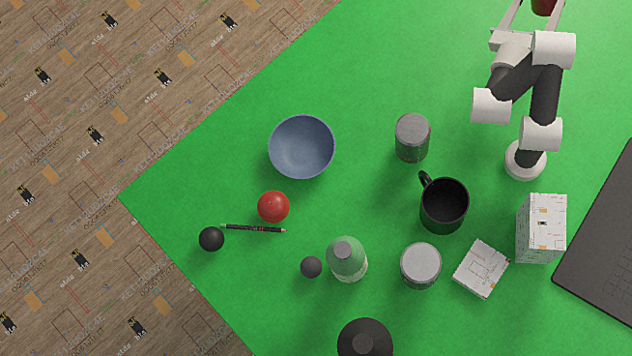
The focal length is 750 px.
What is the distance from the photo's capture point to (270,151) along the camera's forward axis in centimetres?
146.8

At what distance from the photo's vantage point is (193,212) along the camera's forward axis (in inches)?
58.90

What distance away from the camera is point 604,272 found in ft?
4.49

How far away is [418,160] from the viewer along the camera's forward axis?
145.3cm

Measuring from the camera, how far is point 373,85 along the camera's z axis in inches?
60.02

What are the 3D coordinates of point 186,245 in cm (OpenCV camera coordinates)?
(-25.3, 13.1, 148.1)

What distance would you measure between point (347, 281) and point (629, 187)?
0.57 metres

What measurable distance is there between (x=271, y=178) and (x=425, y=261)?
1.207 ft

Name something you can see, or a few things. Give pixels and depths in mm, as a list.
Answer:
- ball (310, 267): 1399 mm
- bottle (365, 346): 1089 mm
- can (412, 137): 1360 mm

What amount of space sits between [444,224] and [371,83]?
0.36 m

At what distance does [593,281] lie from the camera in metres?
1.36

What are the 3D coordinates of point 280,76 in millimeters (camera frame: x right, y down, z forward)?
(-72, -207, 1551)

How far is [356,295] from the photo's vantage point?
4.655 ft

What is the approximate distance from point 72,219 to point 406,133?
1.31 metres

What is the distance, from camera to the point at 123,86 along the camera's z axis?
2.39 metres
